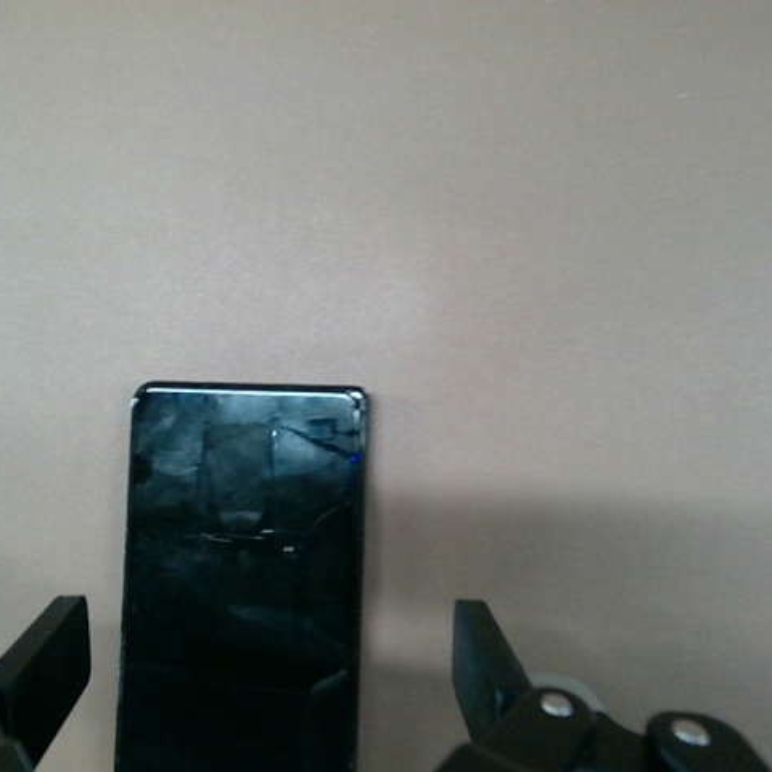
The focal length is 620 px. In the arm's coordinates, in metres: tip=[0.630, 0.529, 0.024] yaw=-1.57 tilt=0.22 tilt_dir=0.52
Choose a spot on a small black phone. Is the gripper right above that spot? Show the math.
Small black phone: at (243, 550)
Going straight down, the gripper lands at: (287, 597)
Gap right in the image: about -0.013 m
Gap up in the image: about 0.013 m
Image right, in the arm's axes = (cos(yaw), sin(yaw)) = (cos(-1.57), sin(-1.57)) = (0.001, -1.000)
Image up, in the arm's axes = (-sin(yaw), cos(yaw)) = (1.000, 0.001)
Move = gap right * image right + gap up * image up = -0.013 * (0.001, -1.000) + 0.013 * (1.000, 0.001) = (0.013, 0.013) m
Goal = tip + move = (0.630, 0.529) + (0.013, 0.013) = (0.643, 0.542) m
Length of the move = sqrt(0.013^2 + 0.013^2) = 0.018 m
Lined up (within 0.02 m)? 0.018 < 0.02, so yes
